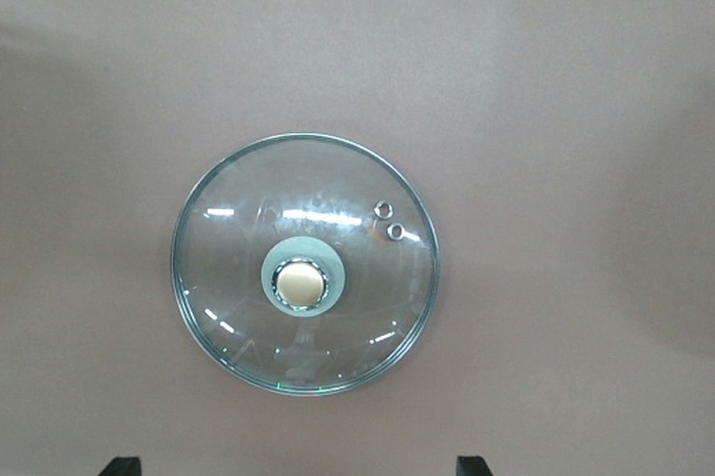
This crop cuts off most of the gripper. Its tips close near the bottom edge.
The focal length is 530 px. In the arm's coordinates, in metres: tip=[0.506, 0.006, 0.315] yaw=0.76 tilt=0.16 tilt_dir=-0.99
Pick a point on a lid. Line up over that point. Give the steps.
Lid: pixel (301, 285)
Going straight down, the gripper lands at: (331, 259)
Gap right in the image ~ -0.023 m
Gap up in the image ~ -0.017 m
Image right, in the arm's axes = (cos(yaw), sin(yaw)) = (cos(0.76), sin(0.76)) = (0.725, 0.689)
Image up, in the arm's axes = (-sin(yaw), cos(yaw)) = (-0.689, 0.725)
Move = gap right * image right + gap up * image up = -0.023 * (0.725, 0.689) + (-0.017) * (-0.689, 0.725) = (-0.005, -0.028) m
Target = tip + move = (0.506, 0.006) + (-0.005, -0.028) = (0.501, -0.022) m
Length of the move = sqrt((-0.005)**2 + (-0.028)**2) = 0.028 m
Lined up before the move (within 0.02 m)? 0.028 >= 0.02, so no
